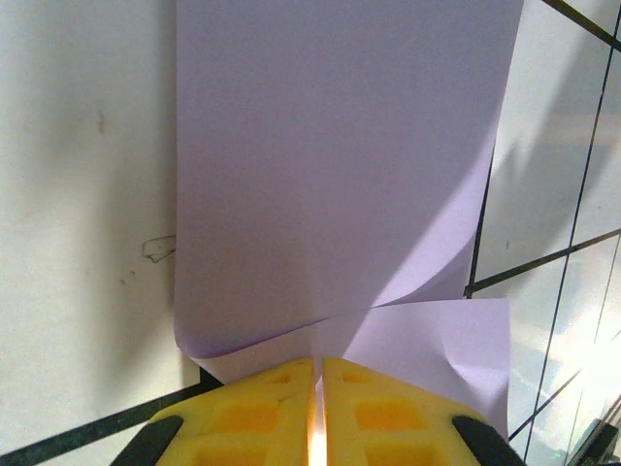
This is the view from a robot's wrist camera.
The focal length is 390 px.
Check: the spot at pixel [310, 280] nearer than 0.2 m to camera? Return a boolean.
true
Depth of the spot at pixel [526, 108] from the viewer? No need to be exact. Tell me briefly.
0.14 m from the camera.
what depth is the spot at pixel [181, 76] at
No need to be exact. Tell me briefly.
Approximately 0.06 m.
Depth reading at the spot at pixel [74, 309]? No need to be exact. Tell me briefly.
0.06 m from the camera.
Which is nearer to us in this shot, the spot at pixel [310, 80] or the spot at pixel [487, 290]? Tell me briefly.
Looks like the spot at pixel [310, 80].
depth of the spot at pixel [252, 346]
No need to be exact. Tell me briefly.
Maybe 0.08 m.
